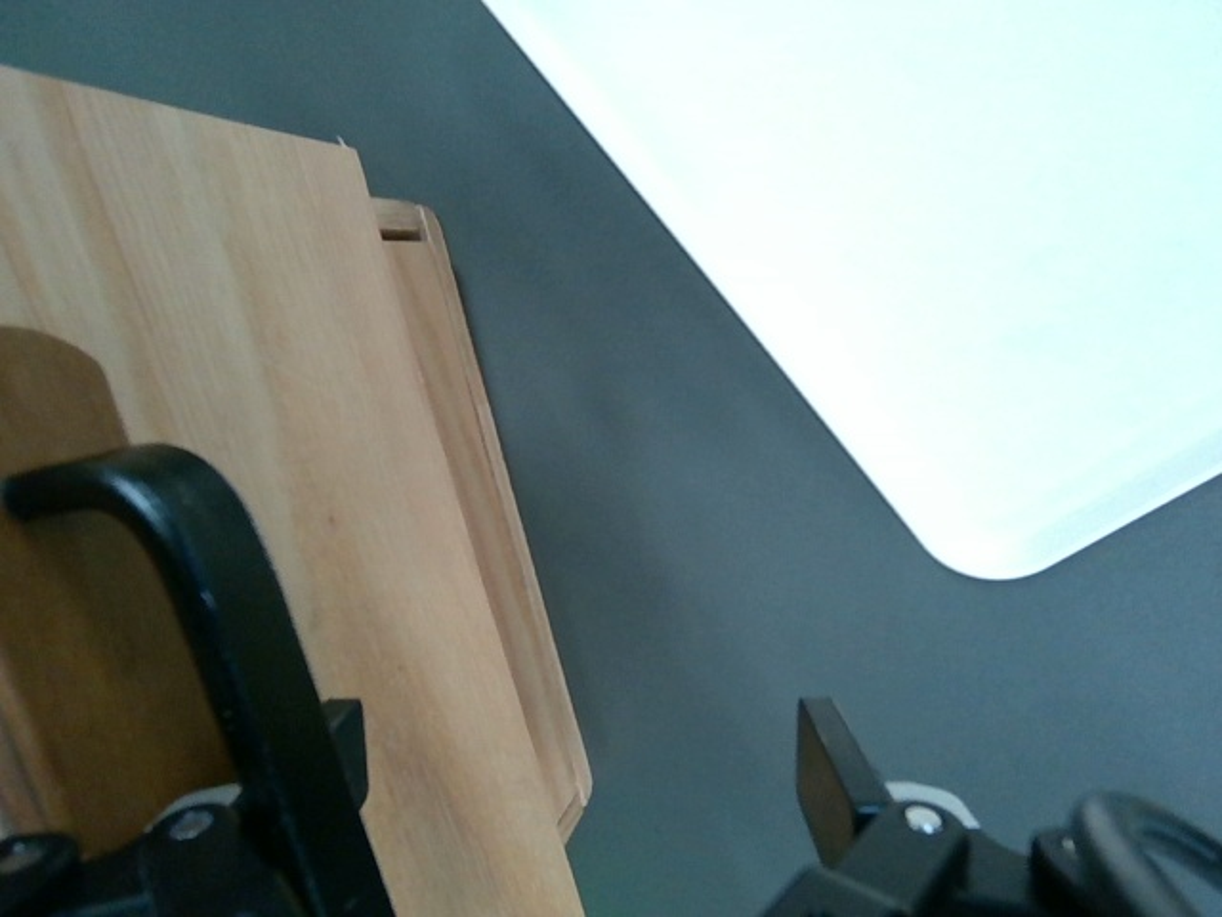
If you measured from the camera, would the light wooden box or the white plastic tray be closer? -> the light wooden box
